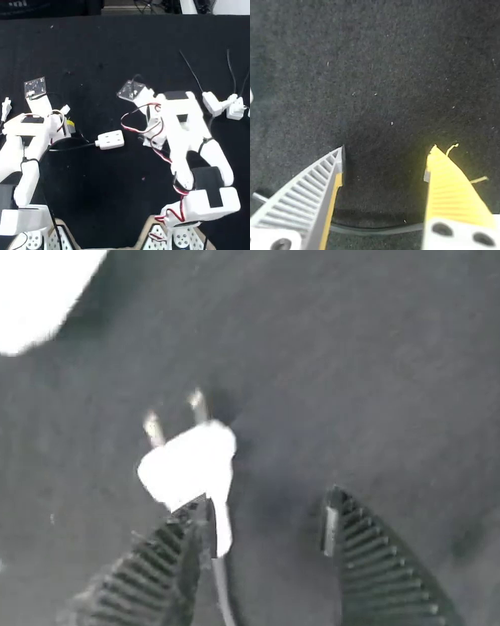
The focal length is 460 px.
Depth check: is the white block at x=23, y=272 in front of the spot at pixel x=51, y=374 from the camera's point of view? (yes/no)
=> yes
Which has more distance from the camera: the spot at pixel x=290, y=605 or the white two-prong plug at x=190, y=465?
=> spot at pixel x=290, y=605
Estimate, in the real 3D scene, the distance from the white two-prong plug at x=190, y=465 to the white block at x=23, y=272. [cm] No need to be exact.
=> 6
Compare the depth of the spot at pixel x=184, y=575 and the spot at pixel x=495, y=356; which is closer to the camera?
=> spot at pixel x=184, y=575
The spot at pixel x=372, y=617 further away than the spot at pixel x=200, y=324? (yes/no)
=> no
